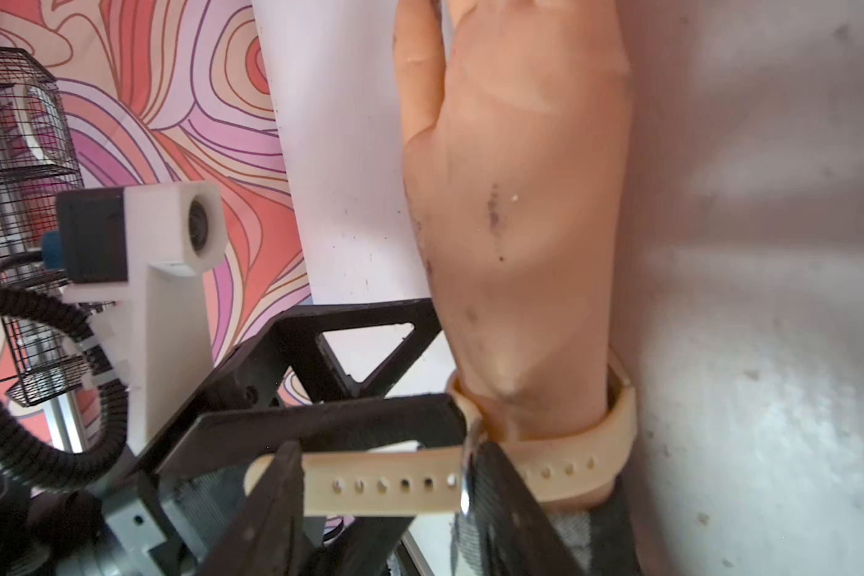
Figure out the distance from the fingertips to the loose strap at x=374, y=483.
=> 1.4 cm
